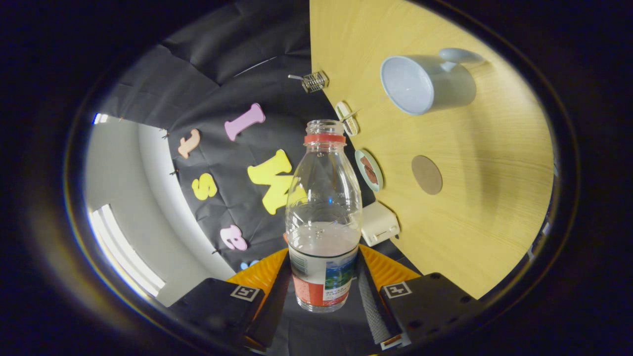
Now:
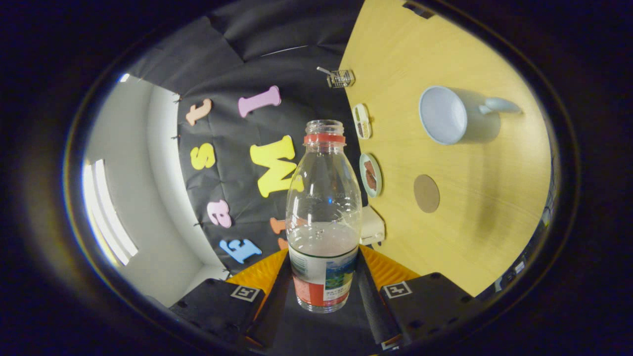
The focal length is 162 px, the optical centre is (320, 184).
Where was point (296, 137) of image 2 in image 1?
[290, 148]
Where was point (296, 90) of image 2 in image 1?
[277, 103]
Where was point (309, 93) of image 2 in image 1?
[289, 104]
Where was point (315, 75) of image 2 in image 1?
[290, 84]
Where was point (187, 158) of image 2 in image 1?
[190, 191]
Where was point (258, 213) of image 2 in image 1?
[270, 231]
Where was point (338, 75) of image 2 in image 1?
[311, 79]
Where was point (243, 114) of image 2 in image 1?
[232, 138]
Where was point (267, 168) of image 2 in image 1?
[268, 186]
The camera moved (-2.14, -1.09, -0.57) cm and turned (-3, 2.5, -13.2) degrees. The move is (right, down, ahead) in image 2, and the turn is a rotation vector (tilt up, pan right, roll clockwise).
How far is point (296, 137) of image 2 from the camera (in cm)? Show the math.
Match in image 1: (290, 148)
Lens distortion: too large to triangulate
Estimated depth ~ 87.9 cm
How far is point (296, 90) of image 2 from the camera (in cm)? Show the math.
Match in image 1: (277, 103)
Lens distortion: too large to triangulate
Estimated depth ~ 81.3 cm
